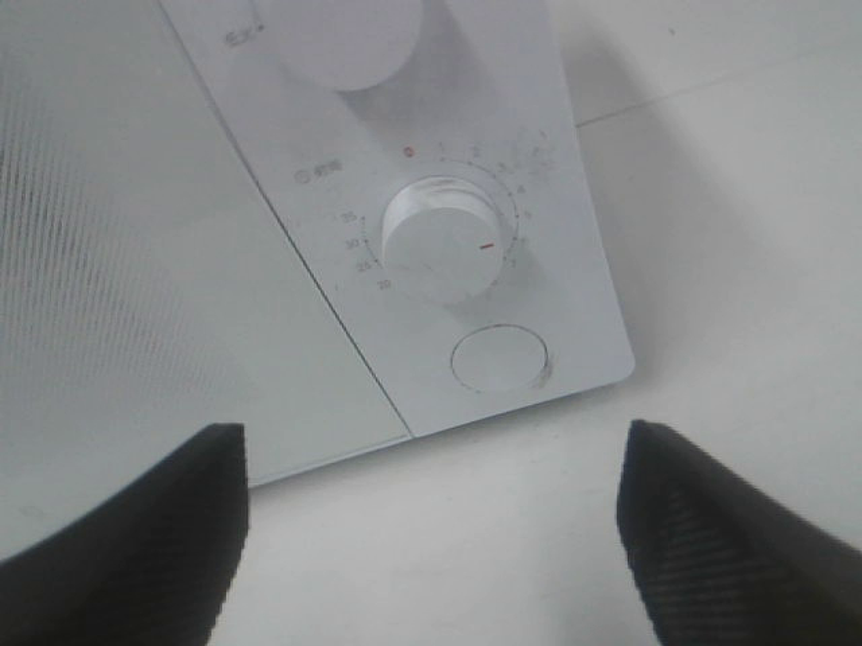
1. Is the target, the round button @ column 501, row 357, left or right of where the fingers are?
right
2. From this vantage point, how far off is the round button @ column 501, row 357?
9.8 inches
